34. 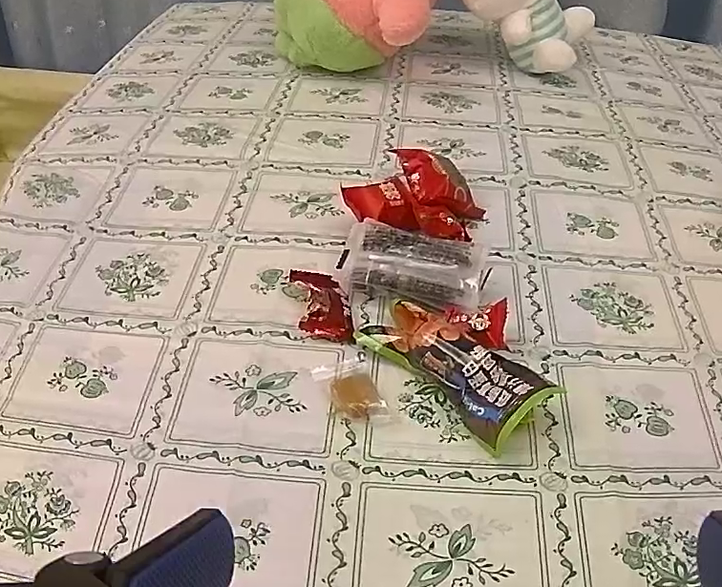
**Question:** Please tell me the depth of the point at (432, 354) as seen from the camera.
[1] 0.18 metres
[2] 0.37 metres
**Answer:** [2]

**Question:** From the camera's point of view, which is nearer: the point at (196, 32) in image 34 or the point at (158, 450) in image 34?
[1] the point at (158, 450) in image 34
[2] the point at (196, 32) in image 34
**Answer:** [1]

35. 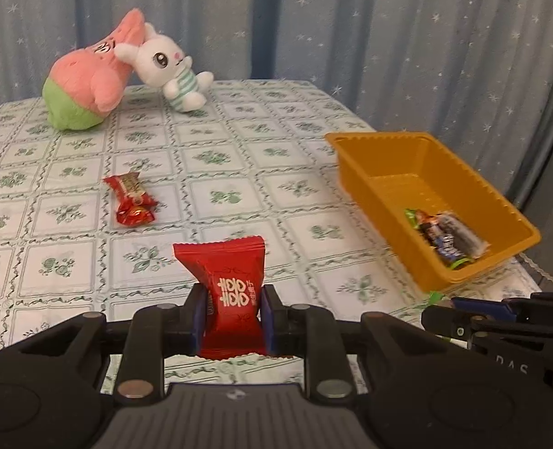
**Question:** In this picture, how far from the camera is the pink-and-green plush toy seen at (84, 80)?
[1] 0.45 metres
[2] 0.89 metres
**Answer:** [1]

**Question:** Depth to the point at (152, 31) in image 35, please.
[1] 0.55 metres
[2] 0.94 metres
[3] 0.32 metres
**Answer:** [1]

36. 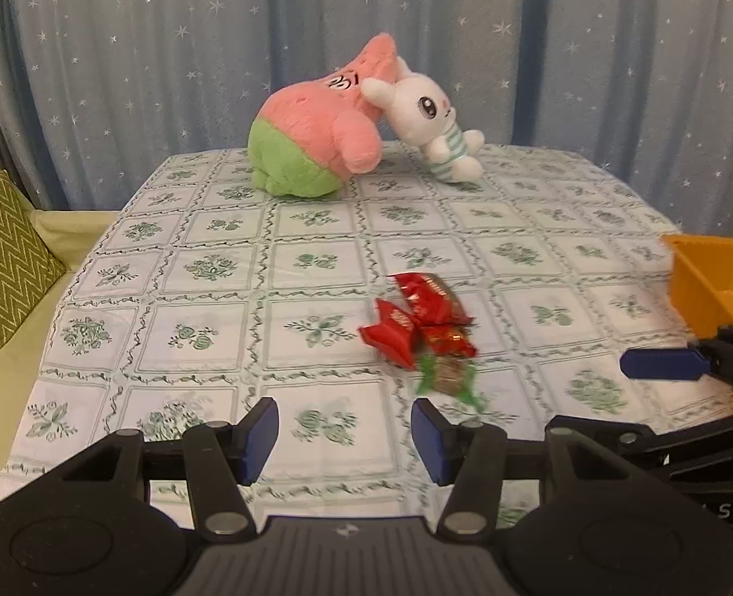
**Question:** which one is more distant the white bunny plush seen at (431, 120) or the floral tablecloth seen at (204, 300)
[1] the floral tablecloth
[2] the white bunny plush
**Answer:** [2]

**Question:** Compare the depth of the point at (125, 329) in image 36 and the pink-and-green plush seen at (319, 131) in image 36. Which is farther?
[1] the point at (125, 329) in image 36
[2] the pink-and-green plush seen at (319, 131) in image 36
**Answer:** [2]

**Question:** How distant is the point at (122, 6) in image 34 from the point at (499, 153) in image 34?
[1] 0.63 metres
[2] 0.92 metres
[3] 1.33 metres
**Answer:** [2]

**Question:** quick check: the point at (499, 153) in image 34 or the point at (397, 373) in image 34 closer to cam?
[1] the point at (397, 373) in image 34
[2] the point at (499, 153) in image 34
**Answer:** [1]

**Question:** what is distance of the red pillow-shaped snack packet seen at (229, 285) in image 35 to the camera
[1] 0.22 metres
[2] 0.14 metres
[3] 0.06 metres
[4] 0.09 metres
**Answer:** [2]

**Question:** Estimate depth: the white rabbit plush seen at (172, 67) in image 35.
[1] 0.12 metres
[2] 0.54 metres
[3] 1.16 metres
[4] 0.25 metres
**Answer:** [2]

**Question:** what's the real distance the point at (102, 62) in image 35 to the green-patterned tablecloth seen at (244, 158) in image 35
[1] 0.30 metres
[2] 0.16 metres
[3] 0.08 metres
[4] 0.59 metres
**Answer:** [1]

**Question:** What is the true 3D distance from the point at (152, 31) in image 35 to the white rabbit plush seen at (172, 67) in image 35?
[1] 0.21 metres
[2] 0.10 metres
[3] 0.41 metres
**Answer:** [2]

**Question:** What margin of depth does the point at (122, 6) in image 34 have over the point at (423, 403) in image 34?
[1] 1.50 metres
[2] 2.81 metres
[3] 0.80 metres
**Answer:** [3]

